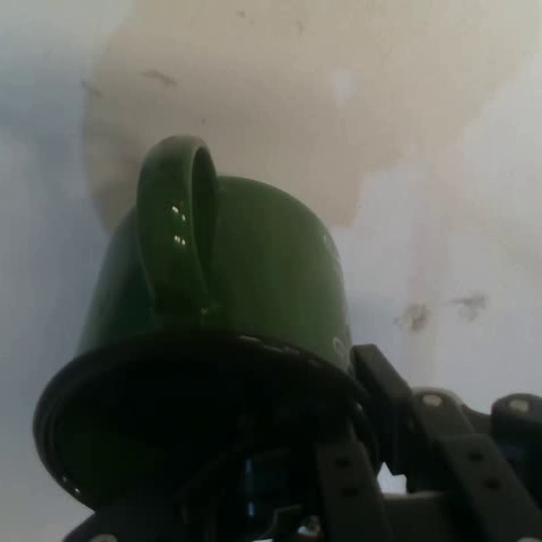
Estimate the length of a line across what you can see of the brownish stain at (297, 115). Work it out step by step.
True size ~ 13.7 cm
Edges: (86, 115), (479, 115)
Apparent size = 479 - 86 = 393 px
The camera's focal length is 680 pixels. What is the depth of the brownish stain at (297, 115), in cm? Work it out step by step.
Distance from the camera = focal length * true size / apparent size = 680 * 13.7 / 393 = 23.7 cm
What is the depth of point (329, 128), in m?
0.24
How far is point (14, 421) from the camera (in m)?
0.28
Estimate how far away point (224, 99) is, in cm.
23.9
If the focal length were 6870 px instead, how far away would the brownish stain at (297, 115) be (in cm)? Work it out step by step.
Distance from the camera = focal length * true size / apparent size = 6870 * 13.7 / 393 = 239.5 cm
